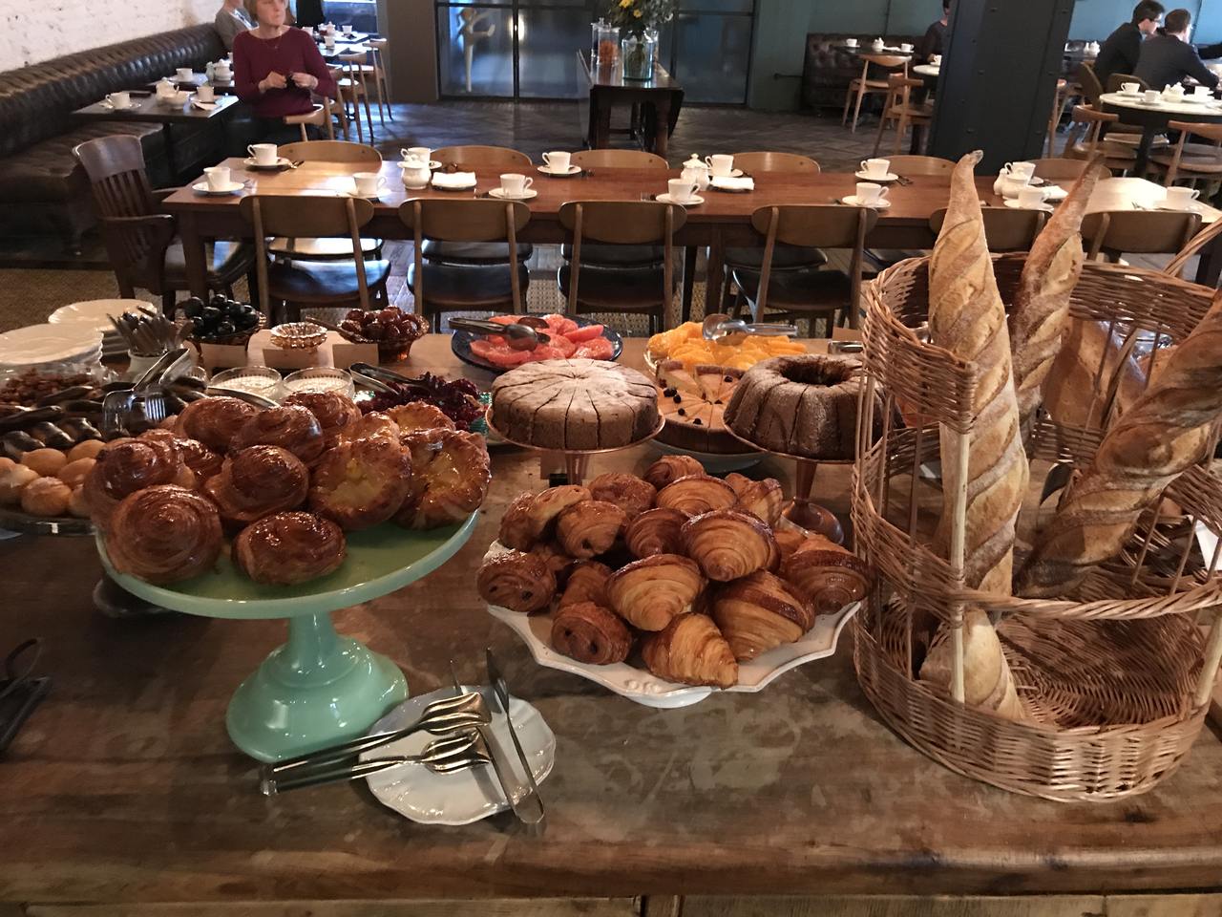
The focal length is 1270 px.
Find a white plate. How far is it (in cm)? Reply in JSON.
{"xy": [666, 689], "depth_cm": 101.7}
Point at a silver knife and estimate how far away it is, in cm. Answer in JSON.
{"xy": [505, 706], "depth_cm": 111.8}
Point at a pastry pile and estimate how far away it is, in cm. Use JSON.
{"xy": [278, 484], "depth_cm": 98.9}
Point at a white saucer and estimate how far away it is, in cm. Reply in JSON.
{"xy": [456, 785], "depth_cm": 105.8}
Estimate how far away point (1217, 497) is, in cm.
113.8
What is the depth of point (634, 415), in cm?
140.0
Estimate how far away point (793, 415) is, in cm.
131.5
